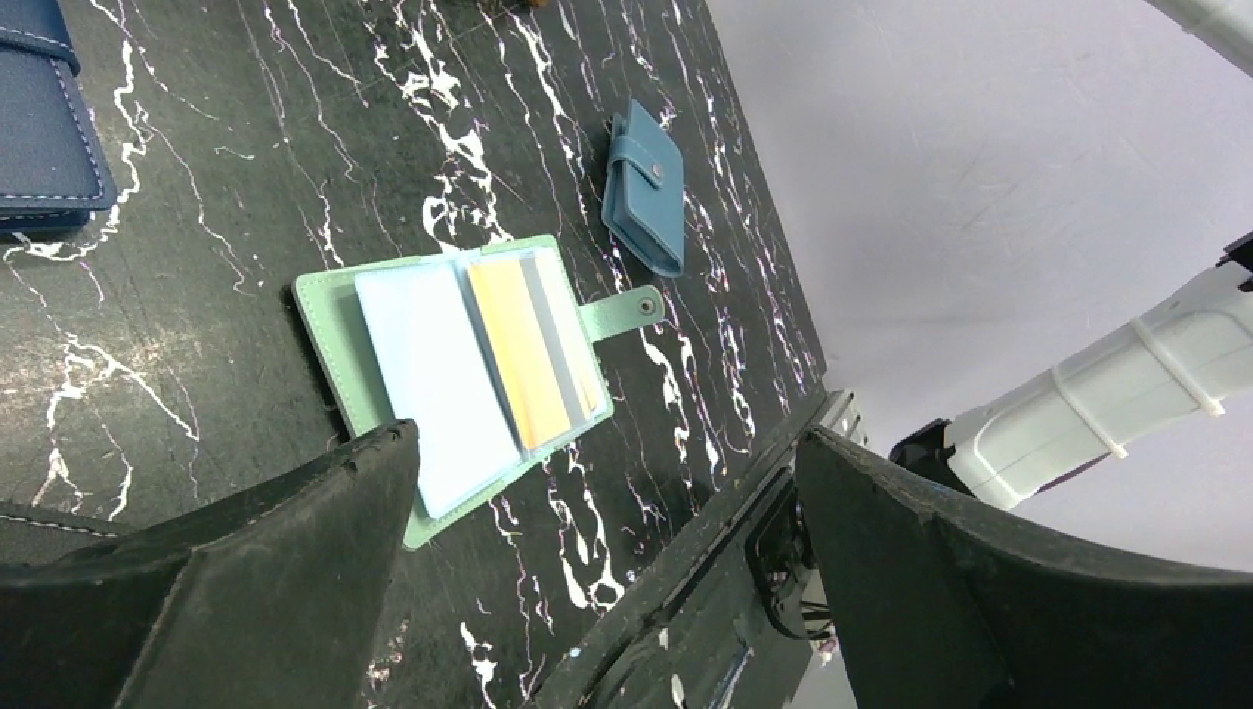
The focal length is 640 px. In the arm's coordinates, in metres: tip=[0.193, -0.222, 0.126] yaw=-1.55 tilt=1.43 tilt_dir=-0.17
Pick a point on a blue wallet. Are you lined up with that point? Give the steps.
Blue wallet: at (58, 188)
Where the gripper would land if lowered vertically: (320, 505)
Gap right in the picture ~ -0.096 m
Gap up in the picture ~ 0.058 m
Picture right, in the arm's axes = (cos(yaw), sin(yaw)) = (cos(-1.55), sin(-1.55)) = (0.021, -1.000)
Picture up, in the arm's axes = (-sin(yaw), cos(yaw)) = (1.000, 0.021)
Move = gap right * picture right + gap up * picture up = -0.096 * (0.021, -1.000) + 0.058 * (1.000, 0.021) = (0.056, 0.097) m
New position = tip + move = (0.193, -0.222) + (0.056, 0.097) = (0.249, -0.125) m
Distance to move = sqrt(0.056**2 + 0.097**2) = 0.112 m
Lined up (within 0.02 m)? 0.112 >= 0.02, so no
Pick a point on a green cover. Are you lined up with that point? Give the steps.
Green cover: at (324, 291)
Where the gripper would land if lowered vertically: (320, 505)
Gap right in the picture ~ -0.018 m
Gap up in the picture ~ 0.072 m
Picture right, in the arm's axes = (cos(yaw), sin(yaw)) = (cos(-1.55), sin(-1.55)) = (0.021, -1.000)
Picture up, in the arm's axes = (-sin(yaw), cos(yaw)) = (1.000, 0.021)
Move = gap right * picture right + gap up * picture up = -0.018 * (0.021, -1.000) + 0.072 * (1.000, 0.021) = (0.072, 0.020) m
New position = tip + move = (0.193, -0.222) + (0.072, 0.020) = (0.265, -0.202) m
Distance to move = sqrt(0.072**2 + 0.020**2) = 0.075 m
Lined up (within 0.02 m)? 0.075 >= 0.02, so no
